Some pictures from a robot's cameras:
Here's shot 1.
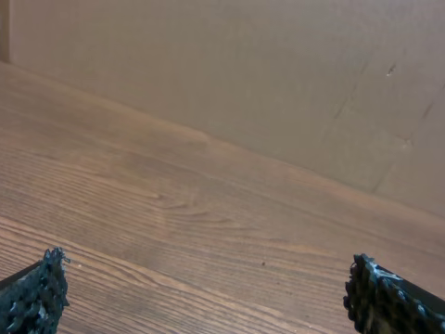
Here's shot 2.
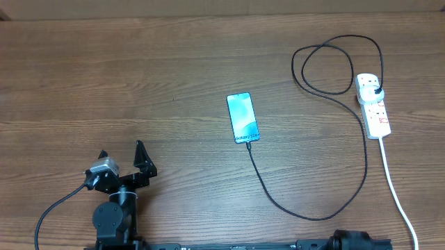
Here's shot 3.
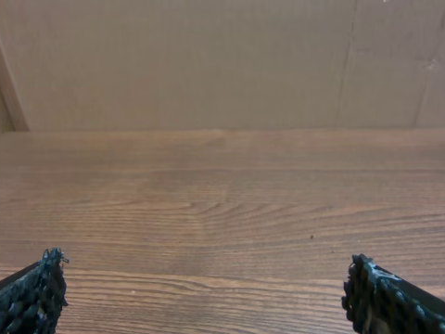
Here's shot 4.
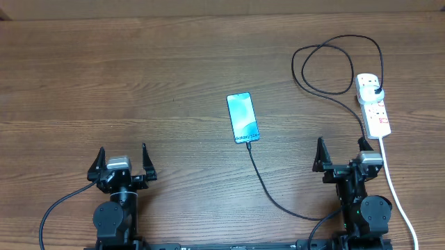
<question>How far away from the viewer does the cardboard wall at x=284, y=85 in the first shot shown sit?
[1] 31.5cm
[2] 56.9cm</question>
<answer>2</answer>
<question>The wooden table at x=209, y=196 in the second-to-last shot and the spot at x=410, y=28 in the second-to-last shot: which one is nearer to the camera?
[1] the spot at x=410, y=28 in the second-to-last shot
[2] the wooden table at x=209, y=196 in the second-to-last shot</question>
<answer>2</answer>
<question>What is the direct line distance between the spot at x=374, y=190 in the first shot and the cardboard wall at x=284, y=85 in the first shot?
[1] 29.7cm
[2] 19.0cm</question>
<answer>1</answer>
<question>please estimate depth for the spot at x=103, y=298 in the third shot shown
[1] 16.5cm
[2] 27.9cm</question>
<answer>2</answer>
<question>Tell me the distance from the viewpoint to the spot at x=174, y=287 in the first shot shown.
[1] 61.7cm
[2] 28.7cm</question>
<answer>2</answer>
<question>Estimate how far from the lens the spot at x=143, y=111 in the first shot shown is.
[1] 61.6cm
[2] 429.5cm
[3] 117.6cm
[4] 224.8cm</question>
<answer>1</answer>
